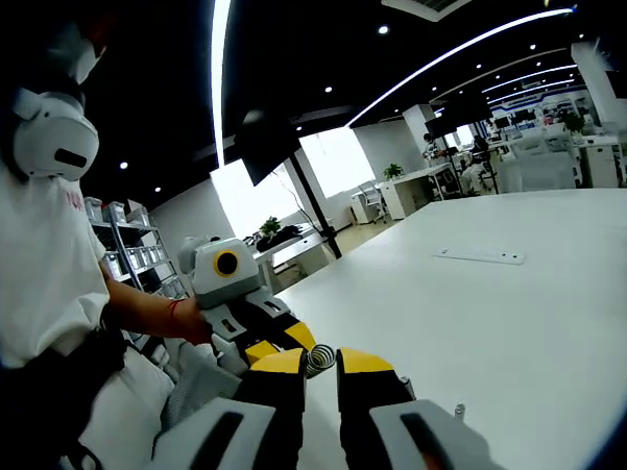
Q: Report the depth value at pixel [345, 256]. In cm, please. Roughly is fine. Write numbers in words.
A: Ninety-seven centimetres
Q: Let me know the depth of pixel [327, 359]. In cm, please. Roughly is fine. Write numbers in words.
A: Eleven centimetres
Q: How far does pixel [258, 224] lie from the point of view of this shot in cm? Roughly is fine. Write numbers in words.
A: Four hundred sixty-eight centimetres
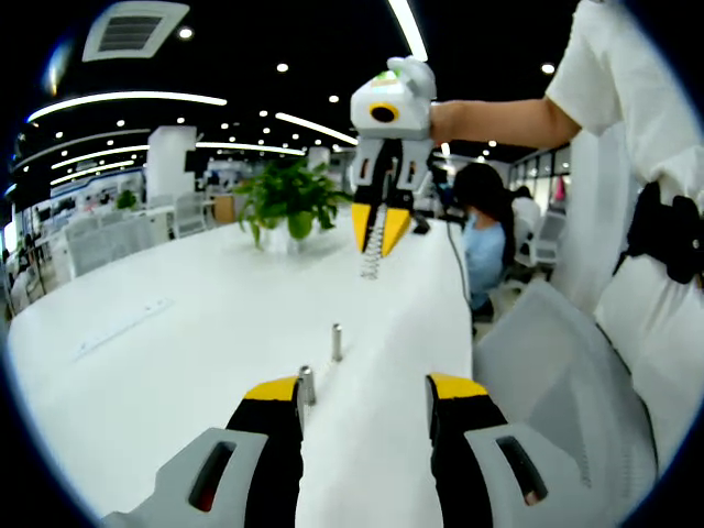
Q: Report the depth value at pixel [479, 344]. In cm, please. Roughly is fine. Write numbers in words.
A: Thirty-five centimetres
Q: Let me know the depth of pixel [398, 424]. In cm, please. Roughly is fine. Write numbers in words.
A: Twenty-two centimetres
Q: How far does pixel [528, 213] lie from the point of view of this shot in cm? Roughly is fine. Write numbers in words.
A: One hundred eighty-nine centimetres
